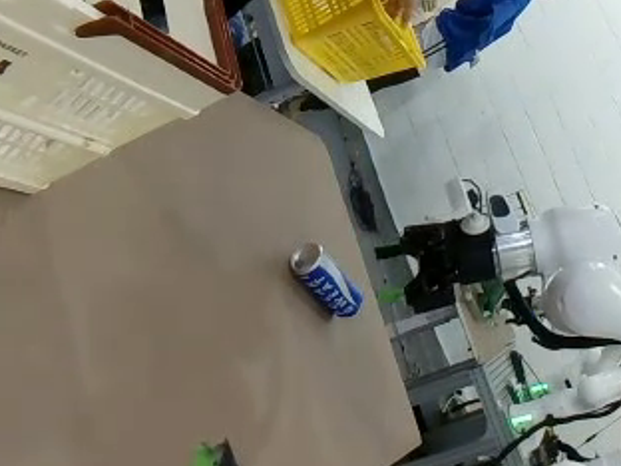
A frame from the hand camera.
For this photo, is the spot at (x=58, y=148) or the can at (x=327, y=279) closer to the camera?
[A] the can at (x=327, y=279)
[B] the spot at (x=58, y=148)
B
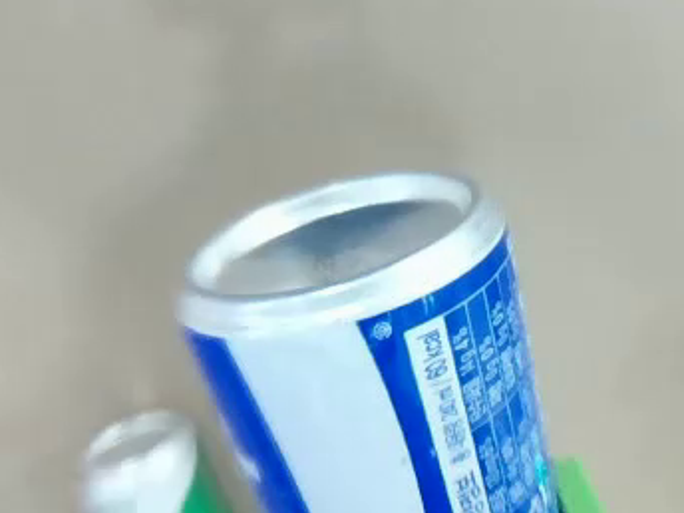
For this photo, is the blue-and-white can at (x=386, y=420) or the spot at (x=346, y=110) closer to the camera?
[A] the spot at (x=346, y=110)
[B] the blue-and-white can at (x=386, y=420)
B
